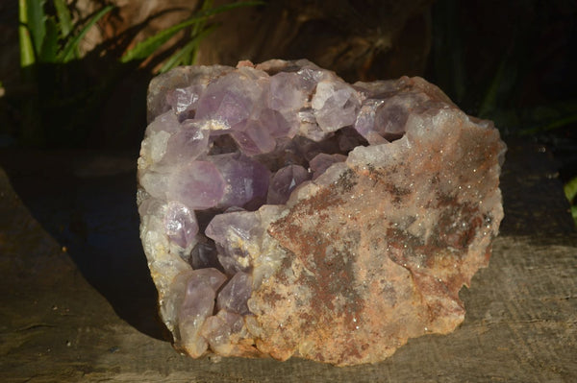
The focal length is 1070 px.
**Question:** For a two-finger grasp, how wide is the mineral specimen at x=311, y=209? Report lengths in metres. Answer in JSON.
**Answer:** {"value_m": 0.150}

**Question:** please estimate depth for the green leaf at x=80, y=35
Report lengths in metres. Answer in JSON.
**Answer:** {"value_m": 0.612}

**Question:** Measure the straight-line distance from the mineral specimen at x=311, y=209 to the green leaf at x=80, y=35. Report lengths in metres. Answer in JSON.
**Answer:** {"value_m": 0.243}

